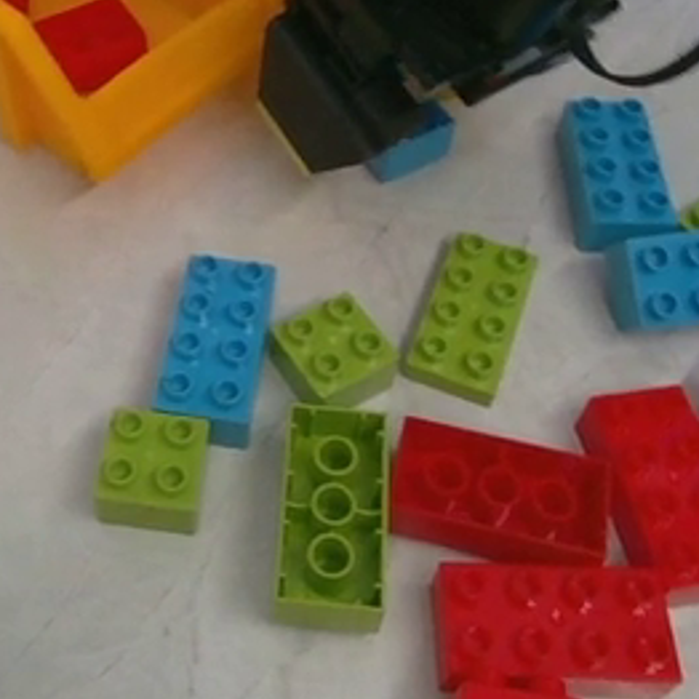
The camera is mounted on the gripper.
Operator: Scanning the photo from right to left, which object comes up first: the small blue lego located at (614, 182) or the lime green lego located at (332, 582)?
Robot: the small blue lego
Operator: Using screen coordinates where y increases downward, is the dy needed to move a cursor from the lime green lego located at (332, 582) to the blue brick located at (212, 361) negative or positive?
Robot: negative
Operator: With 12 o'clock as straight ahead, which is closer to the direction of the blue brick located at (212, 361) for a viewer at the camera looking where it looks: 3 o'clock or 9 o'clock?
Robot: 9 o'clock
Operator: Which direction of camera yaw, right or left, would take the blue brick located at (212, 361) farther from the middle of the image?
Robot: right
Operator: If the robot clears objects from left to right in the image, which does it pick first, the lime green lego located at (332, 582) or the small blue lego located at (614, 182)?
Robot: the lime green lego
